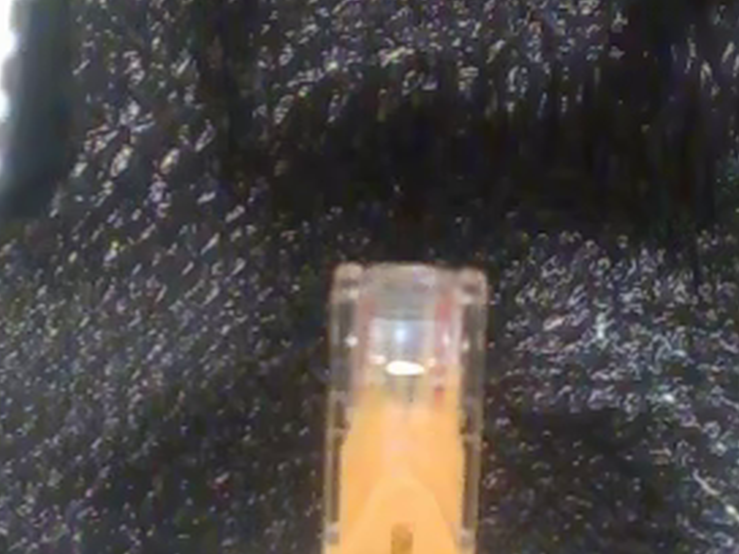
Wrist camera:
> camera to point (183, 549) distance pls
approx. 15.3 in
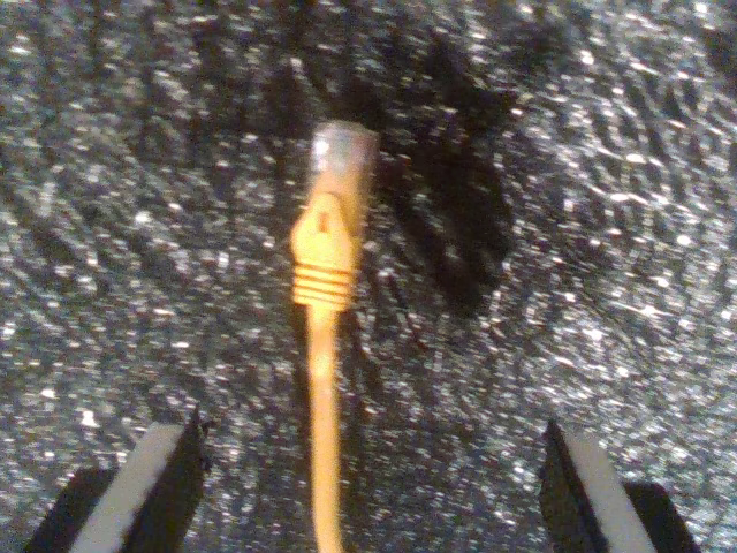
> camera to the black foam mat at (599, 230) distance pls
approx. 5.9 in
